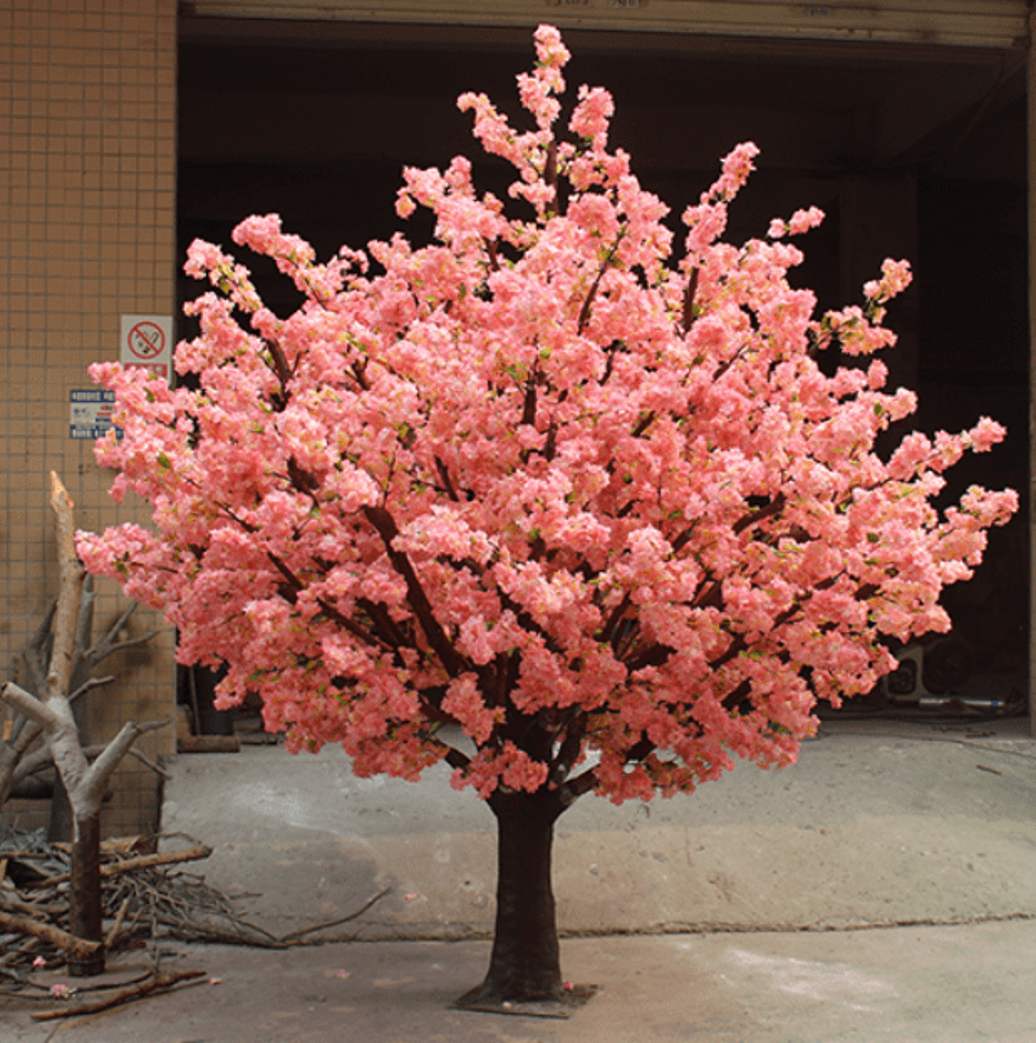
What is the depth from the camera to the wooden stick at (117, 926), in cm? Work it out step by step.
Edges: (129, 897), (106, 950)
Physical span parallel to the image plane ≈ 22.8 cm
Span in pixels = sqrt((129 - 106)^2 + (950 - 897)^2) = 58 px
Focal length ≈ 1100 px
Distance = focal length * physical span / span in pixels = 1100 * 22.8 / 58 = 432.4 cm
